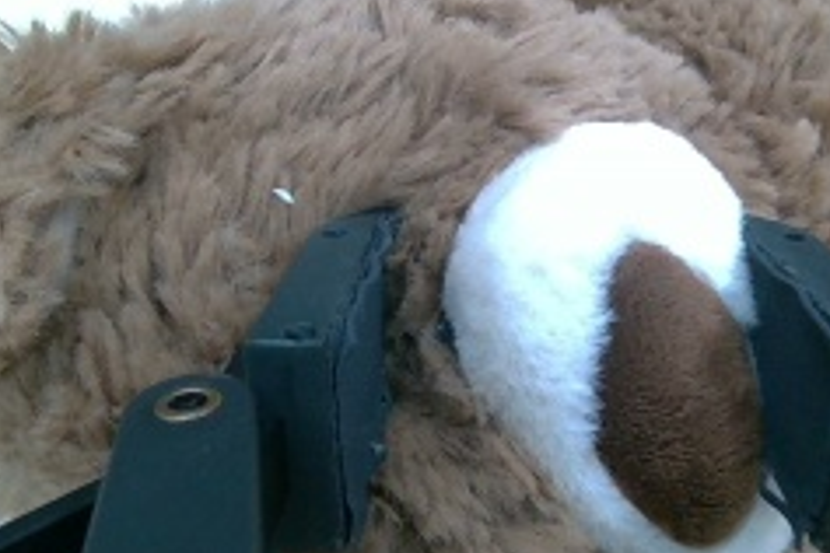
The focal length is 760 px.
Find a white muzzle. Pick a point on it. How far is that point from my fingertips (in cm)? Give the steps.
Where the fingertips would meet: at (555, 288), depth ≈ 11.4 cm
White muzzle: at (572, 239), depth ≈ 9.5 cm
Ahead = object depth − fingertip depth = 9.5 − 11.4 = -1.9 cm
Right of the fingertips ≈ 0.1 cm
Down from the fingertips ≈ -0.7 cm
Total distance = √(ahead² + right² + down²) = √((-1.9)² + 0.1² + (-0.7)²) = 2.0 cm
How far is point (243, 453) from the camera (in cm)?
6.4
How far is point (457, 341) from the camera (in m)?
0.10
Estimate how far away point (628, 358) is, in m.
0.09
